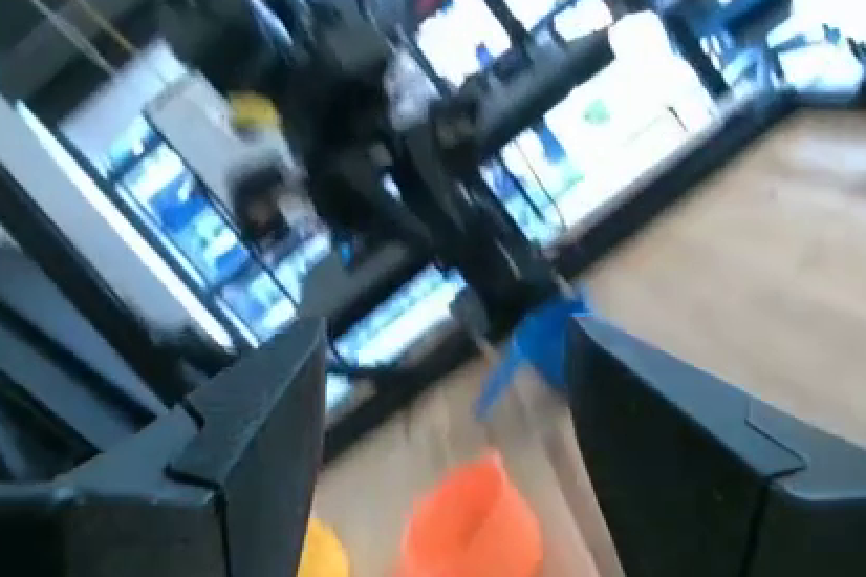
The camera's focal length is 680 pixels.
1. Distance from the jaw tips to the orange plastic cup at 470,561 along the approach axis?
8.5 in from the fingertips.
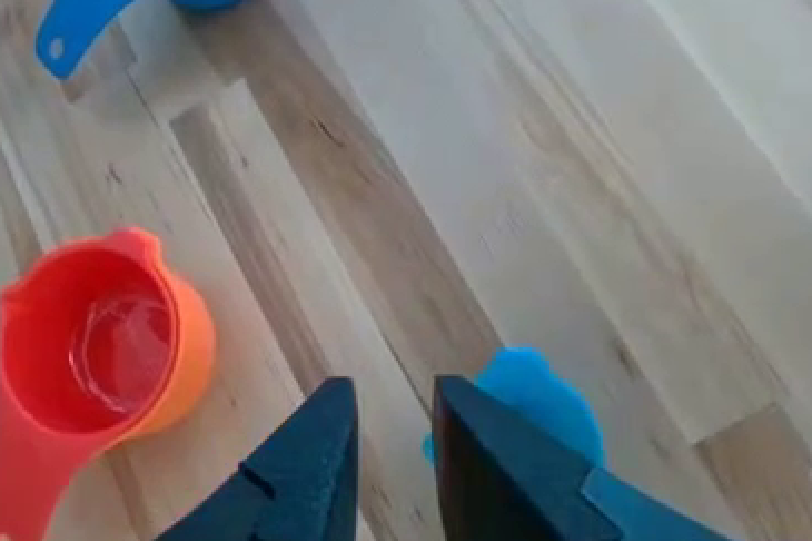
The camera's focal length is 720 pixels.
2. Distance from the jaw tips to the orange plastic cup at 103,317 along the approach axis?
8.4 in from the fingertips.
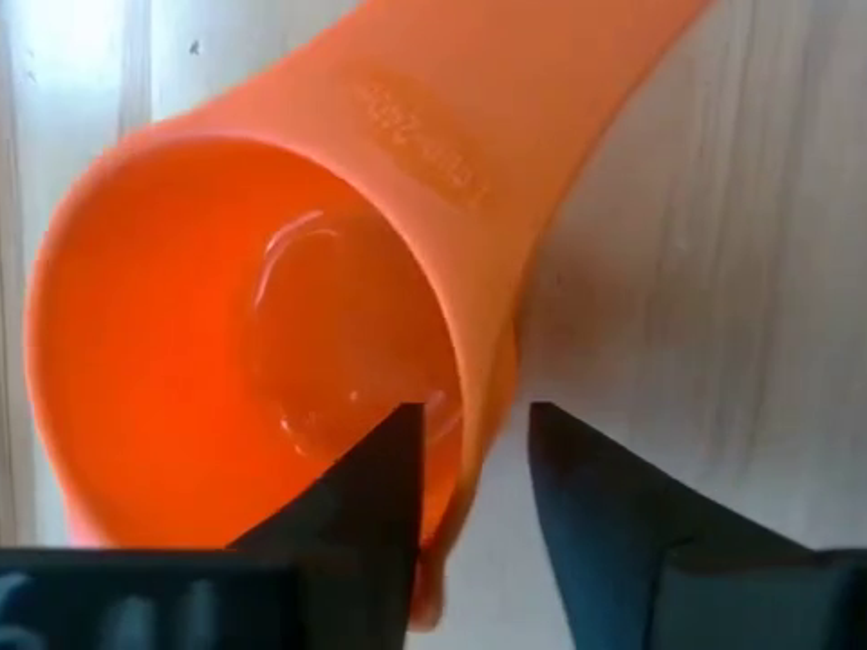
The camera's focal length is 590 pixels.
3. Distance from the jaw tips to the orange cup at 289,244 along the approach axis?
1.3 in from the fingertips.
